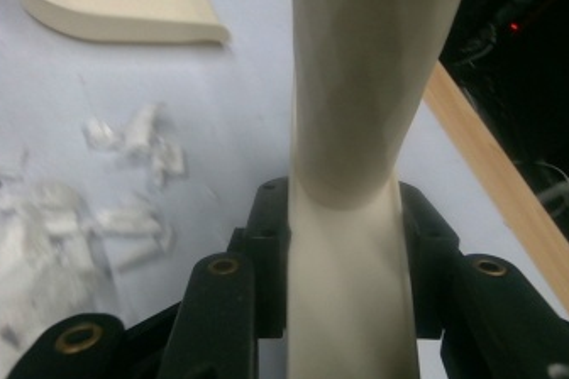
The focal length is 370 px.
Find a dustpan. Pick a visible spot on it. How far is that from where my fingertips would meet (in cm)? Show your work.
Where the fingertips would meet: pixel (334, 227), depth ≈ 11.2 cm
Dustpan: pixel (126, 17), depth ≈ 17.6 cm
Forward = object depth − fingertip depth = 17.6 − 11.2 = 6.4 cm
Right of the fingertips ≈ -9.5 cm
Down from the fingertips ≈ -9.6 cm
Total distance = √(forward² + right² + down²) = √(6.4² + (-9.5)² + (-9.6)²) = 14.9 cm
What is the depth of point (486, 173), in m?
0.312
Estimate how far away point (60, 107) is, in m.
0.160
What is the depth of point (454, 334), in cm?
7.4
